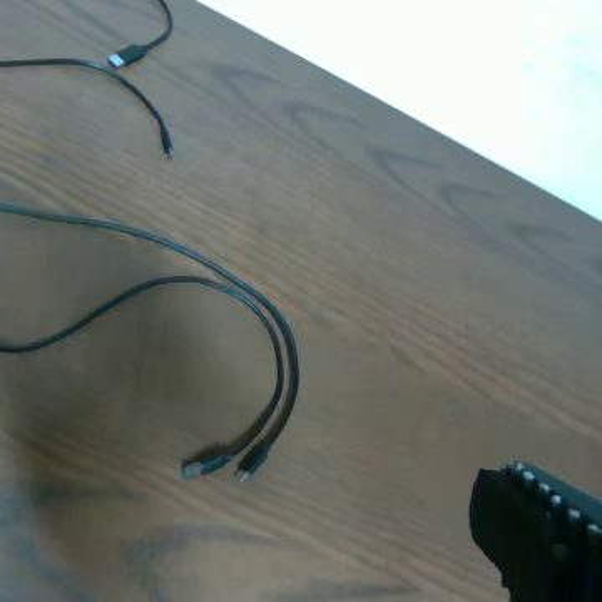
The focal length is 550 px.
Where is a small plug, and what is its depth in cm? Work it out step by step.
Location: (211, 459)
Edge pixels: (182, 473), (226, 451)
Size in the image = sqrt((226 - 182)**2 + (473 - 451)**2) = 49 px
Actual size ~ 3.4 cm
Distance from the camera = focal length * actual size / size in the image = 550 * 3.4 / 49 = 38.2 cm
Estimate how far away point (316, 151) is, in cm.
57.7
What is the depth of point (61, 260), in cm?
41.0
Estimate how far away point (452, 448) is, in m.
0.466
